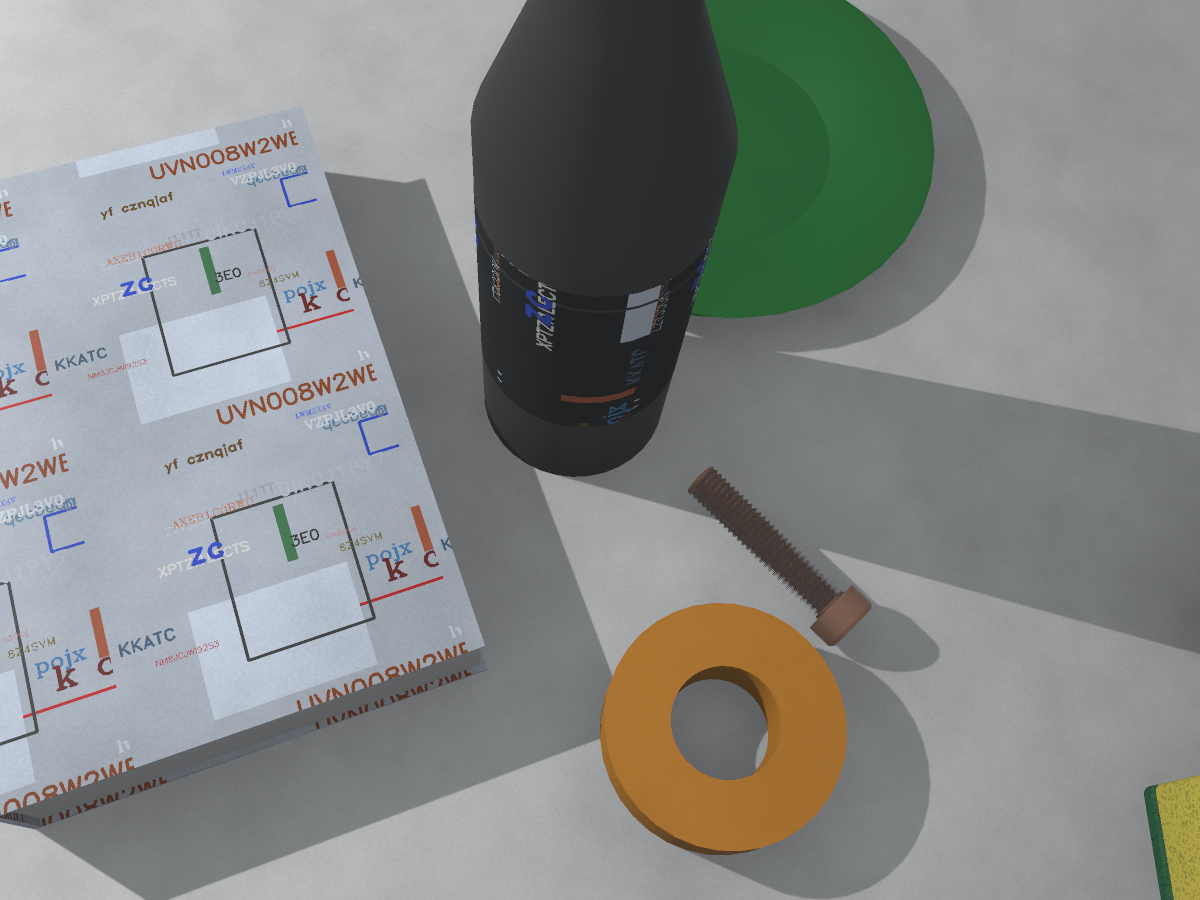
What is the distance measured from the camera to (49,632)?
309mm

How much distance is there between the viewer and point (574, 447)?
1.144 ft

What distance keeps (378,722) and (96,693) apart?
7.8 cm

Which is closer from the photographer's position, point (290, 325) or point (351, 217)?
point (290, 325)

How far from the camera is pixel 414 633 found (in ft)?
1.037

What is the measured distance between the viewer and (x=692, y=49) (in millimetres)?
220

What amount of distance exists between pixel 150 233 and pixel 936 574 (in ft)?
0.890

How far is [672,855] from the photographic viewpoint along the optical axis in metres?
0.328

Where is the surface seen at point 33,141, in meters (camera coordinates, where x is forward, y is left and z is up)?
(0.406, 0.201, 0.109)

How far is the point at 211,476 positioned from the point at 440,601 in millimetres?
76

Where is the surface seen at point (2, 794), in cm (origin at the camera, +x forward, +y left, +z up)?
(29.2, 15.3, -8.8)

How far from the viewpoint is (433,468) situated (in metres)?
0.369

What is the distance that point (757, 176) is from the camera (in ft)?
1.369

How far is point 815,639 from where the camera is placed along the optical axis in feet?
1.168

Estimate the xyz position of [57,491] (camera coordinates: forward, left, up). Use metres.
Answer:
(0.324, 0.154, -0.012)

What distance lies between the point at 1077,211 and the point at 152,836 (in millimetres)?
377

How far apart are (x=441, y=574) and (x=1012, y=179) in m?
0.265

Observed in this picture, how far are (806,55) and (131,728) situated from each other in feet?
1.081

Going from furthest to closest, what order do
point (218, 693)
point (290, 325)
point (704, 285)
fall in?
1. point (704, 285)
2. point (290, 325)
3. point (218, 693)

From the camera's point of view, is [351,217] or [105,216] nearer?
[105,216]

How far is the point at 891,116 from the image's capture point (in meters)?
0.422

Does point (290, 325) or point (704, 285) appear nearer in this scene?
point (290, 325)

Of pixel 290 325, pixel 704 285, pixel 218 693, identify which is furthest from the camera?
pixel 704 285
